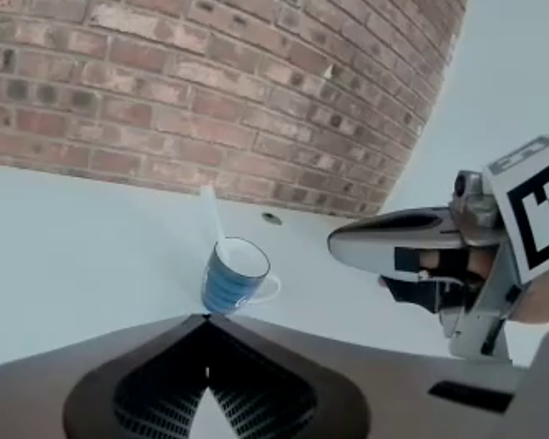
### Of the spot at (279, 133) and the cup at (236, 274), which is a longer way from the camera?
The spot at (279, 133).

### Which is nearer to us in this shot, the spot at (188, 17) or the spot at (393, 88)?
The spot at (188, 17).

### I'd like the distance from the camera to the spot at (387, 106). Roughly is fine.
733 mm.

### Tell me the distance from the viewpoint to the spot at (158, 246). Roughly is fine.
388 mm.

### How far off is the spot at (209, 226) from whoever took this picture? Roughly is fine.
507 mm.

